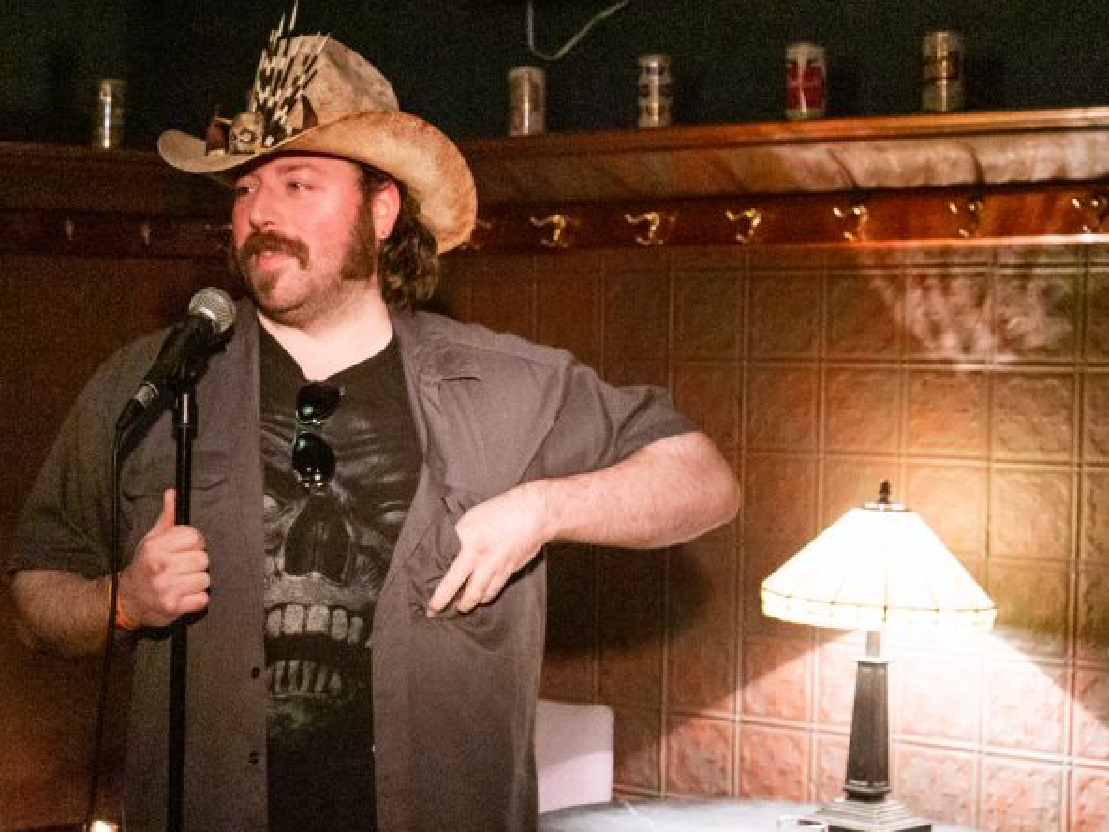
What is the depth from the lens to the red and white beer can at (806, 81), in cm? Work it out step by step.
Edges: (806, 41), (805, 120)
Physical span parallel to the image plane ≈ 15.4 cm
Apparent span = sqrt((806 - 805)^2 + (120 - 41)^2) = 79 px
Focal length ≈ 2110 px
Distance = focal length * physical span / apparent span = 2110 * 15.4 / 79 = 411.3 cm
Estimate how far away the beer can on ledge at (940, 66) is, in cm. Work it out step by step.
Edges: (942, 29), (942, 113)
Physical span parallel to the image plane ≈ 15.7 cm
Apparent span = 113 - 29 = 84 px
Distance = focal length * physical span / apparent span = 2110 * 15.7 / 84 = 394.4 cm
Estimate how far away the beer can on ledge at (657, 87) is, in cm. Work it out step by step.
Edges: (654, 53), (654, 129)
Physical span parallel to the image plane ≈ 15.5 cm
Apparent span = 129 - 53 = 76 px
Distance = focal length * physical span / apparent span = 2110 * 15.5 / 76 = 430.3 cm
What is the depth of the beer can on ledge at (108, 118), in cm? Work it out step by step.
Edges: (109, 77), (107, 150)
Physical span parallel to the image plane ≈ 16.4 cm
Apparent span = sqrt((109 - 107)^2 + (150 - 77)^2) = 73 px
Distance = focal length * physical span / apparent span = 2110 * 16.4 / 73 = 474.0 cm
